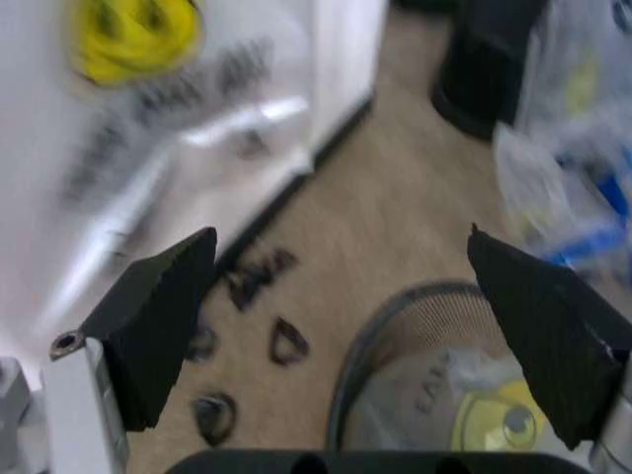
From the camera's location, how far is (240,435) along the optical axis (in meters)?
0.457

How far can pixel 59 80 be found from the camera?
0.214 meters

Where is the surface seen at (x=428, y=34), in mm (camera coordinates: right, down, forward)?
(344, -463, 970)

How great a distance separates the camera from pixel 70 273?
0.248 meters

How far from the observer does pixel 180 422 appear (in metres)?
0.456

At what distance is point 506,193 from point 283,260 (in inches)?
16.99

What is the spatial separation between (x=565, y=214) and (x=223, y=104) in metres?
0.615

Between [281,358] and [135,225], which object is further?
[281,358]

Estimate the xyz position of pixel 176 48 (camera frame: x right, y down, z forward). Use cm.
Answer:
(-11.8, -12.1, 27.4)

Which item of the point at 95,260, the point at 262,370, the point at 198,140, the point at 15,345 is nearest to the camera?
the point at 15,345

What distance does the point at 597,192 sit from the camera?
1.971ft

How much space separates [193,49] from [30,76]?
0.121 m

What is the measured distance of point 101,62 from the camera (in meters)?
0.244

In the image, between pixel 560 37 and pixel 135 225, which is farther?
pixel 560 37

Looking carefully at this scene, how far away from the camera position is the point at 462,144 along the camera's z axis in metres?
0.761

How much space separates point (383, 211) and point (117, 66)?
19.90 inches

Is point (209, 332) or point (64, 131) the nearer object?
point (64, 131)

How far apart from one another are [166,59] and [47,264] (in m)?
0.151

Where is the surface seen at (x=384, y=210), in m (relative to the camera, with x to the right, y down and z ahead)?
(0.144, -0.043, 0.660)

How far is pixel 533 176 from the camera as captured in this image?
62.2cm

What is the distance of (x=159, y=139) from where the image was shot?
0.307m

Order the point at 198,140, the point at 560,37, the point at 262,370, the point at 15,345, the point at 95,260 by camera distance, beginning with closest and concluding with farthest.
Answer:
the point at 15,345, the point at 95,260, the point at 198,140, the point at 262,370, the point at 560,37

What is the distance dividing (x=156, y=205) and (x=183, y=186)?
3.9cm
